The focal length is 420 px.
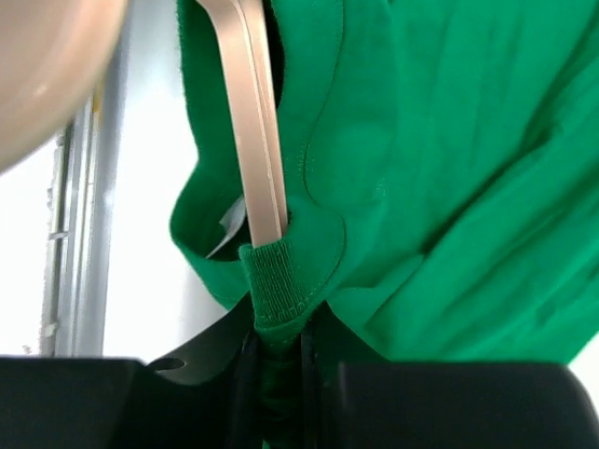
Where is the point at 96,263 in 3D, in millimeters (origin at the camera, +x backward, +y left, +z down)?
(-286, 137, 27)

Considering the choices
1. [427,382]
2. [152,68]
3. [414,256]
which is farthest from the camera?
[152,68]

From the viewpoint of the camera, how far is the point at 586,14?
0.220m

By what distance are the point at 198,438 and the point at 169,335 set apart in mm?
242

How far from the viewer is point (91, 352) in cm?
28.8

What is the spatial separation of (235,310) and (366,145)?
122 mm

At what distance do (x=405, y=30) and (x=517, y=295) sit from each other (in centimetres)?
15.5

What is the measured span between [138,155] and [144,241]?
5.6 centimetres

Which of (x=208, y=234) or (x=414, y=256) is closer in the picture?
(x=208, y=234)

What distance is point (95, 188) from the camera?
284 millimetres

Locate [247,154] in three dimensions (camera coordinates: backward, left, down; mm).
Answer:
(-100, 12, -16)

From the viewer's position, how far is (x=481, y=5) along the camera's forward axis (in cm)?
23.1

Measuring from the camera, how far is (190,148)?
27.3 cm

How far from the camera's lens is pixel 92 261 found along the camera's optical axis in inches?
11.26

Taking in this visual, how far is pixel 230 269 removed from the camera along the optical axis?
0.590ft

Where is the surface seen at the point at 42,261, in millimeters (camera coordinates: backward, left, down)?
(-287, 175, 25)

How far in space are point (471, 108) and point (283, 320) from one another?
0.186m

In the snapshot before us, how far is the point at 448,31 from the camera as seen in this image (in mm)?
232

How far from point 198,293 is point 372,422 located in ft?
0.840

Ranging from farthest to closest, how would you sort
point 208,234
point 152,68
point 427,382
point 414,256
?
point 152,68 → point 414,256 → point 208,234 → point 427,382

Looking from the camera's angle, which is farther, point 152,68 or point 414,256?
point 152,68

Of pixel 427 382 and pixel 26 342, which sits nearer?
pixel 427 382

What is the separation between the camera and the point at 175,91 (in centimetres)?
27.3
